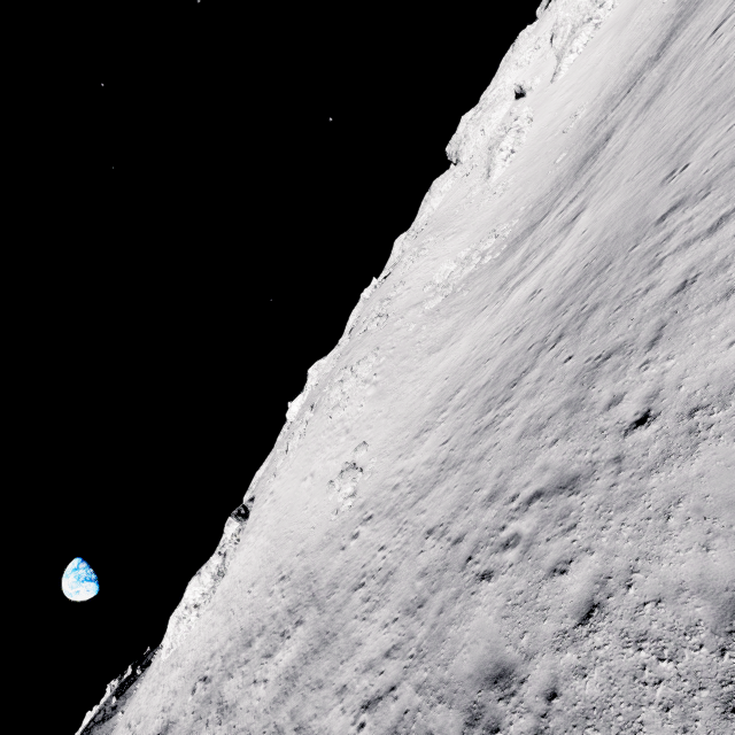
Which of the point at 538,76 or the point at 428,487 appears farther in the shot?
the point at 538,76

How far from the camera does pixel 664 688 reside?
4.77 meters

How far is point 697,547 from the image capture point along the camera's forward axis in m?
5.44

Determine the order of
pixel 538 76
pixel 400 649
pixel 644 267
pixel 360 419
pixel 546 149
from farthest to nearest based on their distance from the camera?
pixel 538 76, pixel 546 149, pixel 360 419, pixel 644 267, pixel 400 649

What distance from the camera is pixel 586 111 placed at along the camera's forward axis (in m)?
35.2

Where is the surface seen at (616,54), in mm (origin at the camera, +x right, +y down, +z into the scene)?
(24969, -31428, 36906)

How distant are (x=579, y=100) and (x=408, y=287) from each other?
26.2 meters

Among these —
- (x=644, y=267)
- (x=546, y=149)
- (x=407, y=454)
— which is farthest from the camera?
(x=546, y=149)

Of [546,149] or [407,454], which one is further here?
[546,149]

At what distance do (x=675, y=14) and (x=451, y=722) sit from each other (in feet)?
156

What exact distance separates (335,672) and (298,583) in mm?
9097

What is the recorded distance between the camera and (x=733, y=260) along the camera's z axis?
8.52 meters

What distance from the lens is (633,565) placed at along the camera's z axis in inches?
240

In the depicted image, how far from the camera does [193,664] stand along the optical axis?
26.8 m

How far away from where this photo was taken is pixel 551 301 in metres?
15.9

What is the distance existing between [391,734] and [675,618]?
7.14 m

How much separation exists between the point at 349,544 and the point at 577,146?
3541 centimetres

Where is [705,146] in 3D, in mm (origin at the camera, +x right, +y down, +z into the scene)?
(11799, -7712, 12820)

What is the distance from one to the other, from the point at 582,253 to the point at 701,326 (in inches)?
371

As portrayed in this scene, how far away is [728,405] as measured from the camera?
6410 mm

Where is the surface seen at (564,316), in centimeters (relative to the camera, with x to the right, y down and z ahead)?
(754, -196, 1407)

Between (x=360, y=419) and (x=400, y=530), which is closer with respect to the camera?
(x=400, y=530)

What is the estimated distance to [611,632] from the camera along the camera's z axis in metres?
5.75
